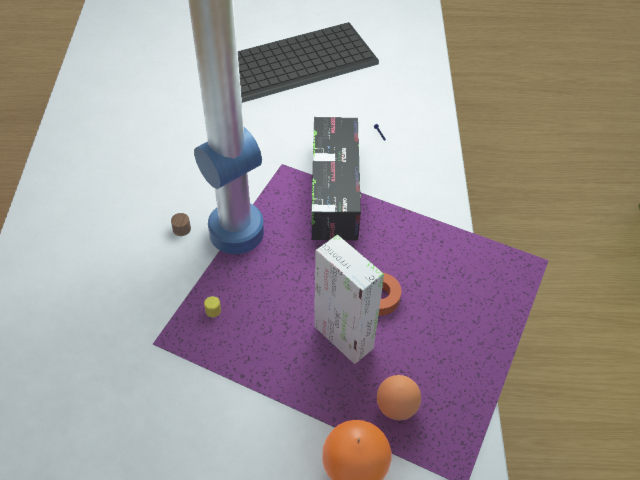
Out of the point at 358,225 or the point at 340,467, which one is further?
the point at 358,225

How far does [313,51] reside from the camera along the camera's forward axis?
141.3 cm

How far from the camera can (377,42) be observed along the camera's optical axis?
146.1 cm

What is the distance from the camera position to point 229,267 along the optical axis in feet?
3.657

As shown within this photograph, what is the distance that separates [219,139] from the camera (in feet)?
3.161

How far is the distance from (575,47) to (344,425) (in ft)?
6.859

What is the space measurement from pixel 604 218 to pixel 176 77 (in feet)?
4.285

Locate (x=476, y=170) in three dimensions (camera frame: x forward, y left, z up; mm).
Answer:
(2207, -463, 206)

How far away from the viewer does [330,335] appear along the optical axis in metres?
1.025

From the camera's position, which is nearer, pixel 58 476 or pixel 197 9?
pixel 197 9

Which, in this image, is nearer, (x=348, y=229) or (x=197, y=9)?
(x=197, y=9)

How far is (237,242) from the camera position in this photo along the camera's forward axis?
110.4cm

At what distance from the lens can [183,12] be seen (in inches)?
59.55

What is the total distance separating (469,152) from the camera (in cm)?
225.4

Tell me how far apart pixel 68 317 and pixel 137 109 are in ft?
1.440

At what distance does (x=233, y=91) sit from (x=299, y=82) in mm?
472

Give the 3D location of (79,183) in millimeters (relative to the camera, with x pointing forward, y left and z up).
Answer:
(1218, 393, 92)

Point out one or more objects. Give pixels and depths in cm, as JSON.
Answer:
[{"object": "keyboard", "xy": [302, 60], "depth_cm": 139.6}]
